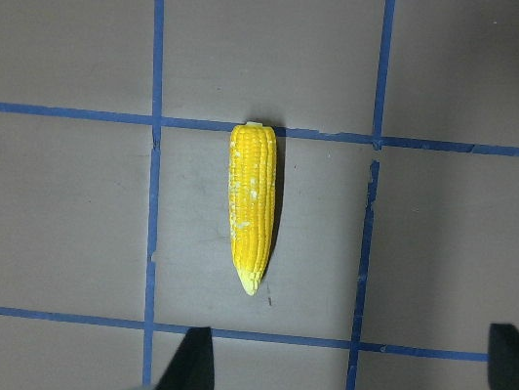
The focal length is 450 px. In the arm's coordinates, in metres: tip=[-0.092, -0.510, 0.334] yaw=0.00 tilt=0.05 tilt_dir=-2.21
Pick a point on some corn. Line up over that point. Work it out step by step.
Corn: at (254, 143)
Going straight down, the gripper lands at: (332, 182)
Error right in the picture ≈ -0.080 m
Error up in the picture ≈ 0.045 m
Picture right, in the arm's axes = (cos(yaw), sin(yaw)) = (cos(0.00), sin(0.00)) = (1.000, 0.000)
Picture up, in the arm's axes = (-sin(yaw), cos(yaw)) = (0.000, 1.000)
Move = error right × picture right + error up × picture up = -0.080 × (1.000, 0.000) + 0.045 × (0.000, 1.000) = (-0.080, 0.045) m
New position = tip + move = (-0.092, -0.510) + (-0.080, 0.045) = (-0.172, -0.465) m
Length of the move = √((-0.080)² + 0.045²) = 0.092 m
Already lined up (within 0.02 m)? 0.092 ≥ 0.02, so no
